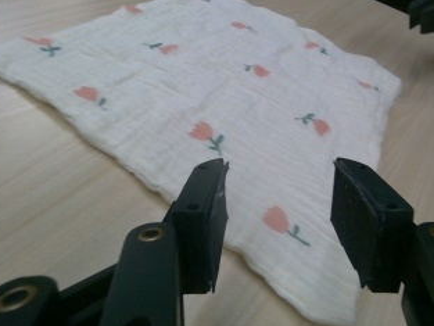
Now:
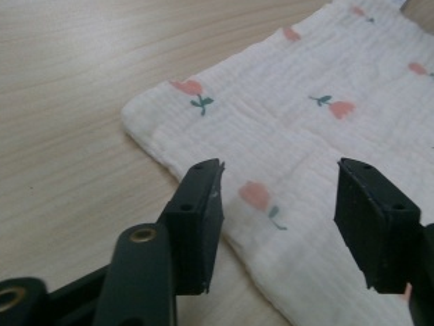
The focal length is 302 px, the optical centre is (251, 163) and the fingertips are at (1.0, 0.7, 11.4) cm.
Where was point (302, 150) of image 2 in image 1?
[132, 71]
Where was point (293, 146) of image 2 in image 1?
[124, 69]
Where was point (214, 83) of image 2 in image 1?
[63, 39]
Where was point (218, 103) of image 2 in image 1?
[66, 50]
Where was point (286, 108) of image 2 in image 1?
[121, 50]
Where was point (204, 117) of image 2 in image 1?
[53, 57]
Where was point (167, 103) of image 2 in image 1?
[20, 49]
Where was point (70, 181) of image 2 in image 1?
out of view
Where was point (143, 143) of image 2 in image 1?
out of view
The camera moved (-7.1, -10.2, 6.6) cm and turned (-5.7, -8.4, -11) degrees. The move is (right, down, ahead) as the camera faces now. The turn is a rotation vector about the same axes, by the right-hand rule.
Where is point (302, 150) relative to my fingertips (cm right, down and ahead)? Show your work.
Match in image 1: (132, 71)
Lens distortion: small
With the camera's turn undone = (132, 71) rotated by (5.7, 8.4, 11) degrees = (199, 25)
Shift in y = 25 − 150 = -125 px
Pixels from centre = 25 − 163 = -138 px
Depth = (focal length × move down − pixels from centre × move ahead) ÷ shift = (302 × (-10.2) − (-138) × 6.6) ÷ (-125) = (-3080.4 − (-910.8)) ÷ (-125) = -2169.6 ÷ (-125) = 17.4 cm
Right of the camera = (x − centre x) × depth ÷ focal length = (302 − 251) × 17.4 ÷ 302 = 2.9 cm
Down from the camera = (y − centre y) × depth ÷ focal length = (150 − 163) × 17.4 ÷ 302 = -0.7 cm
Offset = (right, down, depth) − fingertips = (2.9, -0.7, 17.4) − (1.0, 0.7, 11.4) = (1.9, -1.4, 6.0) cm
Between the fingers? no
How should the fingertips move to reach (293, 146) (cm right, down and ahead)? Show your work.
Match in image 1: (124, 69)
Lens distortion: small
With the camera's turn undone = (124, 69) rotated by (5.7, 8.4, 11) degrees = (192, 22)
Shift in y = 22 − 146 = -124 px
Pixels from centre = 22 − 163 = -141 px
Depth = (focal length × move down − pixels from centre × move ahead) ÷ shift = (302 × (-10.2) − (-141) × 6.6) ÷ (-124) = (-3080.4 − (-930.6)) ÷ (-124) = -2149.8 ÷ (-124) = 17.3 cm
Right of the camera = (x − centre x) × depth ÷ focal length = (293 − 251) × 17.3 ÷ 302 = 2.4 cm
Down from the camera = (y − centre y) × depth ÷ focal length = (146 − 163) × 17.3 ÷ 302 = -1.0 cm
Offset = (right, down, depth) − fingertips = (2.4, -1.0, 17.3) − (1.0, 0.7, 11.4) = (1.4, -1.7, 5.9) cm
Between the fingers? no
